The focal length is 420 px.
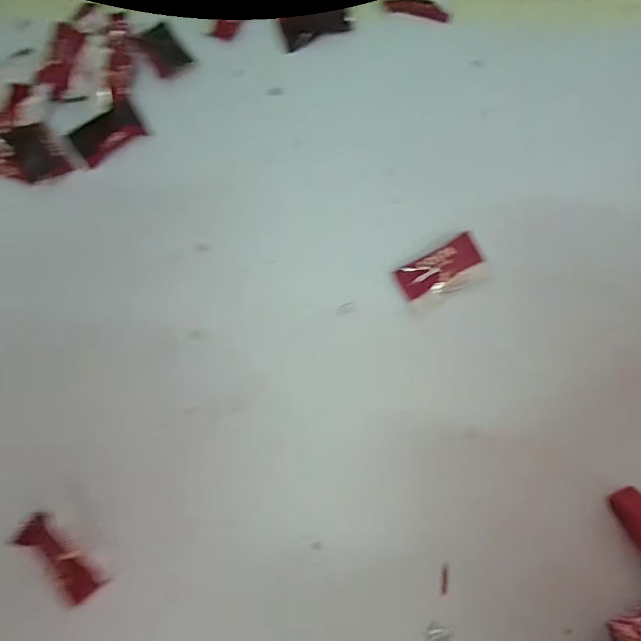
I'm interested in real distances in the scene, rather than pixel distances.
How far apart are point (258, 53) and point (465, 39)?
0.186 m

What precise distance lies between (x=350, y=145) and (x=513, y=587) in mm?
343

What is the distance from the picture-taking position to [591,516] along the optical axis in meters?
0.269

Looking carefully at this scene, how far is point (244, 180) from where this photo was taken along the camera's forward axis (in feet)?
1.136

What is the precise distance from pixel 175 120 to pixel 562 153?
0.322 meters

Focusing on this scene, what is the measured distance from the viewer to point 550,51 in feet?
1.201

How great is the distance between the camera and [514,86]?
0.360m

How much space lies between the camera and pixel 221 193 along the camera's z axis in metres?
0.343

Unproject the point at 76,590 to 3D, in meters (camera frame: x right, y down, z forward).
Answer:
(-0.149, 0.165, 0.256)

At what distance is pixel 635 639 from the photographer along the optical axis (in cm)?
21.5

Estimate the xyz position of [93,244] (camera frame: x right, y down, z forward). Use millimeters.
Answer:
(-176, -59, 326)

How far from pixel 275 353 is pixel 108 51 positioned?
0.316 meters

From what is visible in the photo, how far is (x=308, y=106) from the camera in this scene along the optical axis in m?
0.371

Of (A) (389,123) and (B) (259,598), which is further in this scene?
(A) (389,123)

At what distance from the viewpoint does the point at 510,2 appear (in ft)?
1.272

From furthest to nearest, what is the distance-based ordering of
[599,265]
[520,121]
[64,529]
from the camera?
1. [520,121]
2. [599,265]
3. [64,529]

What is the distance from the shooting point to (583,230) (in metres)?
0.313

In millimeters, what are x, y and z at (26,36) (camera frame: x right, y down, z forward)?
(-290, -280, 413)

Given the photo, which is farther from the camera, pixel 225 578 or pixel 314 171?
pixel 314 171

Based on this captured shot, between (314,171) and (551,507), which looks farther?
(314,171)

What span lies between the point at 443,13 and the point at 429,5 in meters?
0.014

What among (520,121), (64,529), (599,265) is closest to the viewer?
(64,529)

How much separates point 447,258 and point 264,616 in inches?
10.49
